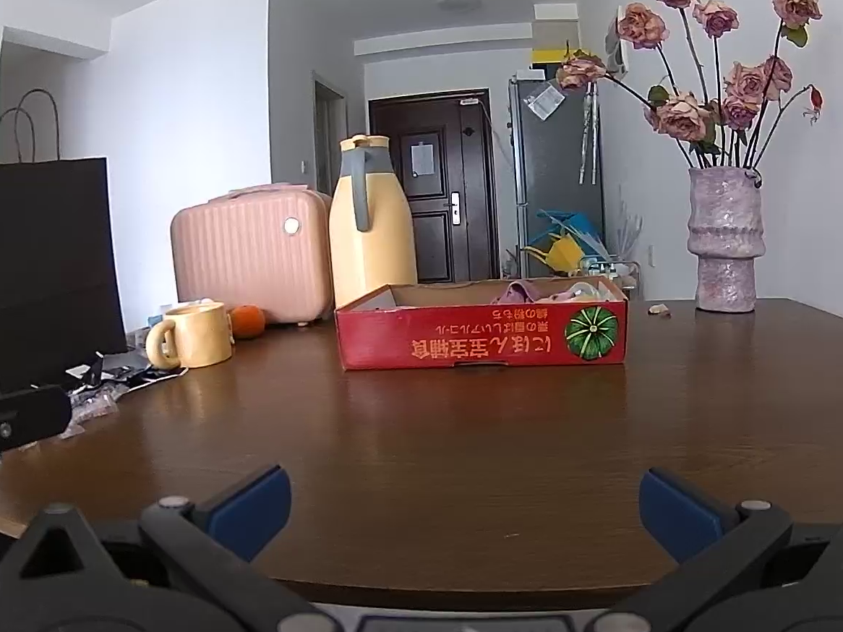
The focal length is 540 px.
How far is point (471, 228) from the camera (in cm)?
511.7
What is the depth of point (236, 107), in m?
2.864
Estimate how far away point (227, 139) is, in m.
2.911
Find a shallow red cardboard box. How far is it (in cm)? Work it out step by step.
Location: (485, 332)
Endpoints: (336, 325), (627, 318)
Span in pixels = sqrt((627 - 336)^2 + (325 - 318)^2) = 291 px
True span ≈ 32.4 cm
Depth = focal length * true span / span in pixels = 540 * 32.4 / 291 = 60.1 cm
